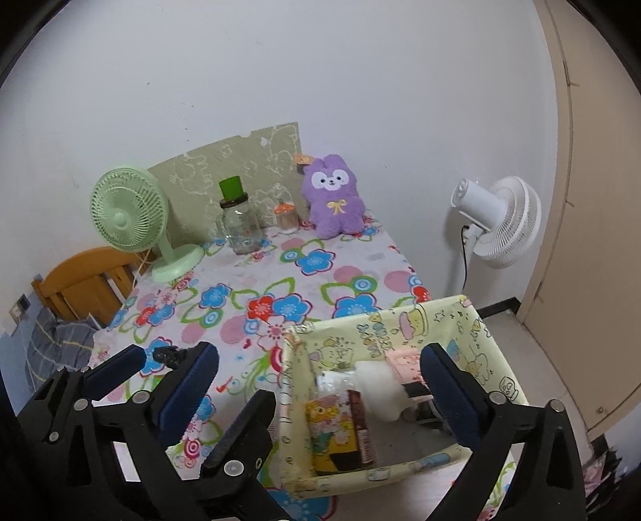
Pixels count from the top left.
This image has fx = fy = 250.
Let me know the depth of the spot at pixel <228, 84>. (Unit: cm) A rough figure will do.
46 cm
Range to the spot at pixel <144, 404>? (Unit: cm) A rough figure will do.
6 cm
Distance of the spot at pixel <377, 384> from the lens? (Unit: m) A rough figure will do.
0.20 m
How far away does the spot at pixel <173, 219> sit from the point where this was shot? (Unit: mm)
650 mm
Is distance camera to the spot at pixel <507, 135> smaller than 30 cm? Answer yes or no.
no
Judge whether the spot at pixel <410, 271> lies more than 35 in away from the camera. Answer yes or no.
no
